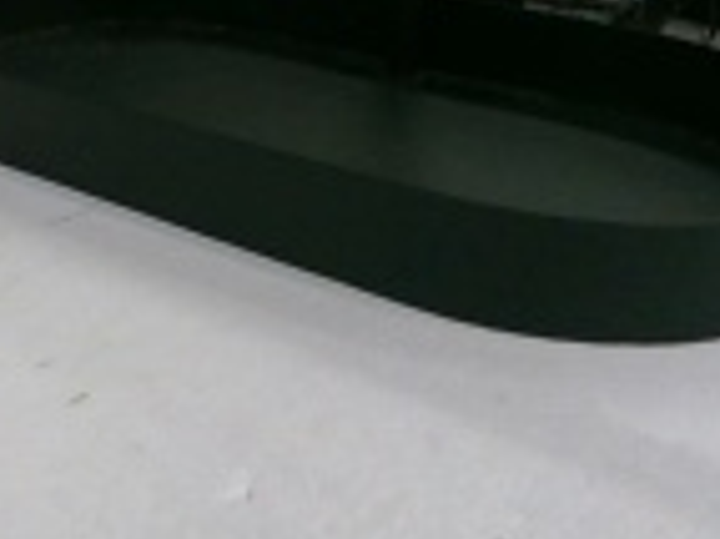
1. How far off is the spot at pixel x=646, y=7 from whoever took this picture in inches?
approximately 70.7 inches
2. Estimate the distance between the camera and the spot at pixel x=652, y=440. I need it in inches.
approximately 9.1 inches
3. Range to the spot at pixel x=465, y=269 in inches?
approximately 10.1 inches
